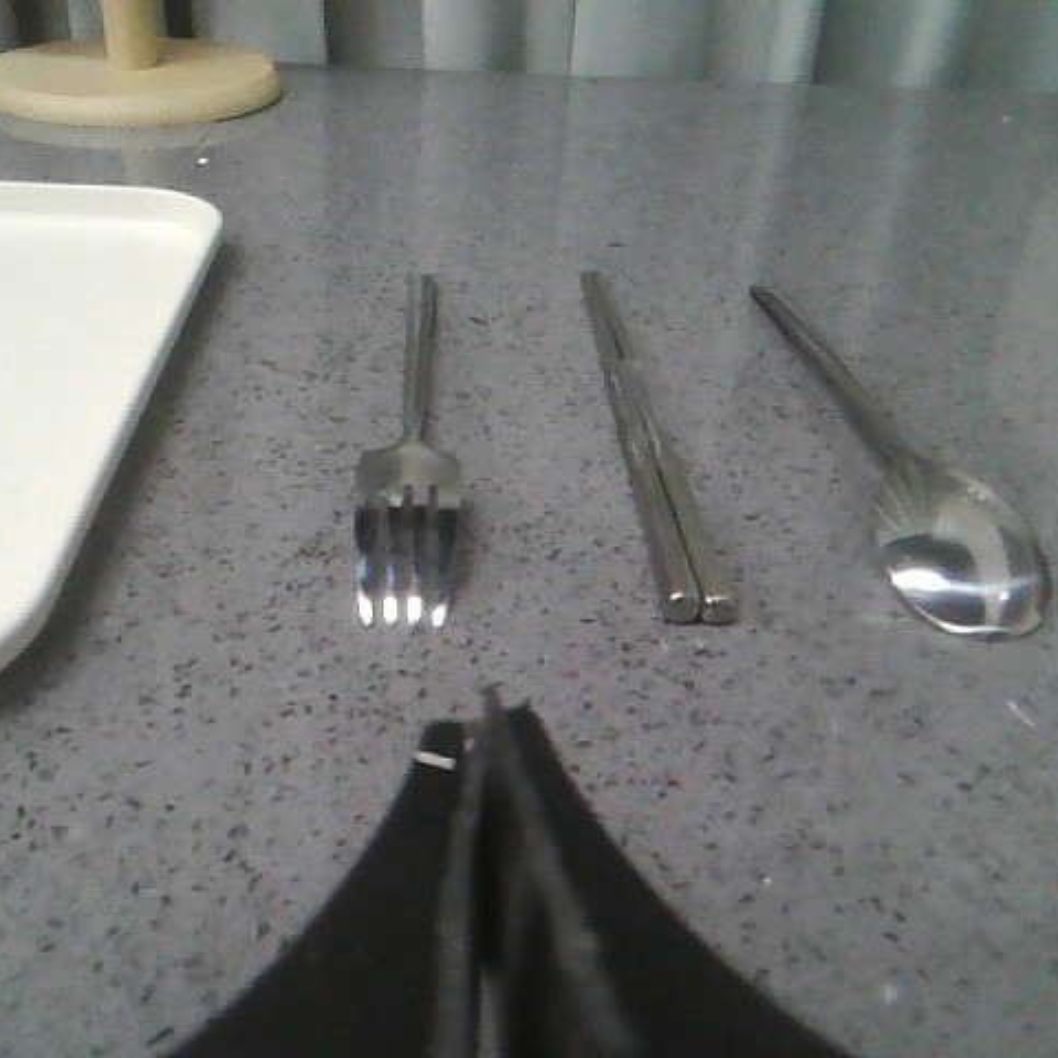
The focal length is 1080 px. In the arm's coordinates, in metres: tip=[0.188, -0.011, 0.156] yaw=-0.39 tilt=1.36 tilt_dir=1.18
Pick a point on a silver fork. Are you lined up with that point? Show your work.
Silver fork: pixel (411, 472)
Spot straight below the gripper: below the picture
Gap right in the picture ≈ -0.016 m
Gap up in the picture ≈ 0.128 m
Picture right, in the arm's axes = (cos(yaw), sin(yaw)) = (cos(-0.39), sin(-0.39)) = (0.925, -0.380)
Picture up, in the arm's axes = (-sin(yaw), cos(yaw)) = (0.380, 0.925)
Move = gap right × picture right + gap up × picture up = -0.016 × (0.925, -0.380) + 0.128 × (0.380, 0.925) = (0.034, 0.124) m
Goal = tip + move = (0.188, -0.011) + (0.034, 0.124) = (0.222, 0.113) m
Length of the move = √(0.034² + 0.124²) = 0.129 m
Lined up (within 0.02 m)? 0.129 ≥ 0.02, so no
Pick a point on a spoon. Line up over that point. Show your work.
Spoon: pixel (915, 488)
Spot straight below the gripper: below the picture
Gap right in the picture ≈ 0.106 m
Gap up in the picture ≈ 0.146 m
Picture right, in the arm's axes = (cos(yaw), sin(yaw)) = (cos(-0.39), sin(-0.39)) = (0.925, -0.380)
Picture up, in the arm's axes = (-sin(yaw), cos(yaw)) = (0.380, 0.925)
Move = gap right × picture right + gap up × picture up = 0.106 × (0.925, -0.380) + 0.146 × (0.380, 0.925) = (0.154, 0.095) m
Goal = tip + move = (0.188, -0.011) + (0.154, 0.095) = (0.342, 0.084) m
Length of the move = √(0.154² + 0.095²) = 0.181 m
Lined up before the move (within 0.02 m)? 0.181 ≥ 0.02, so no
